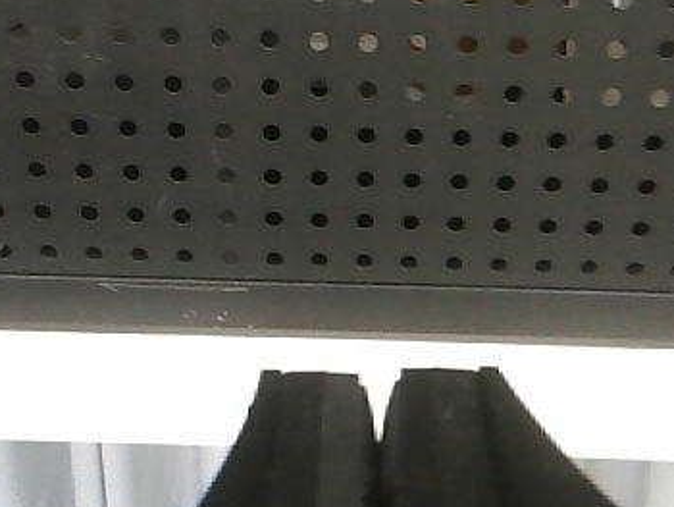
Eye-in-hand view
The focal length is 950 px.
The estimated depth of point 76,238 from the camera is 0.337m.
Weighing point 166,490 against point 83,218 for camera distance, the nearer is point 83,218.
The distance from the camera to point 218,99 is 0.311m.
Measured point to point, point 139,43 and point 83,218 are 0.067m apart.
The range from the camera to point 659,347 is 0.348m.
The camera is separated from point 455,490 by 0.091m.
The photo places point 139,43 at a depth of 0.304m.
